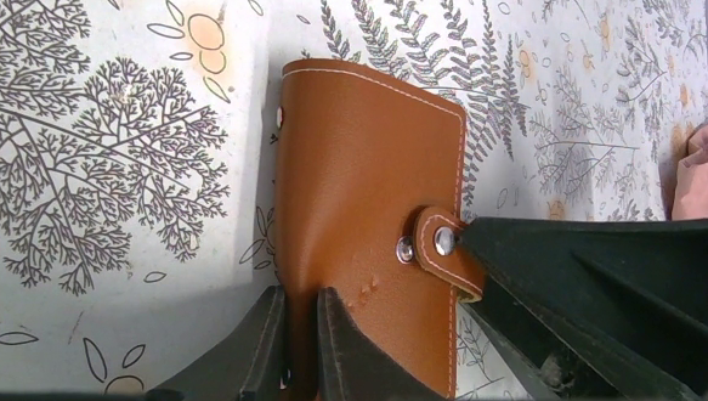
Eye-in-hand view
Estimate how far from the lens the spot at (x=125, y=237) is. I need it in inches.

~4.8 in

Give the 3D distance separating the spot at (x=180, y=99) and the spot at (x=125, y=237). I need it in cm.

~3.9 cm

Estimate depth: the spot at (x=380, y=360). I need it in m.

~0.091 m

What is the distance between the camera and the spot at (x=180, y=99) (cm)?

~13.5 cm

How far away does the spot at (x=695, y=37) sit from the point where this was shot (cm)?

~52.1 cm

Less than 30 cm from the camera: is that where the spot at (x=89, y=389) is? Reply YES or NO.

YES

